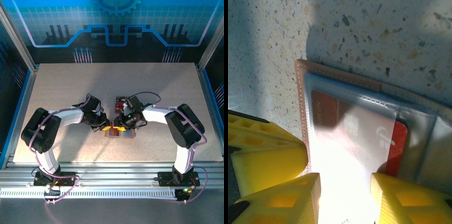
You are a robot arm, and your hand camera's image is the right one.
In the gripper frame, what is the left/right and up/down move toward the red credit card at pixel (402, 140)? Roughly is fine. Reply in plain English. The horizontal and vertical correction to target the red credit card at pixel (402, 140) is 2 cm to the right and 3 cm up.
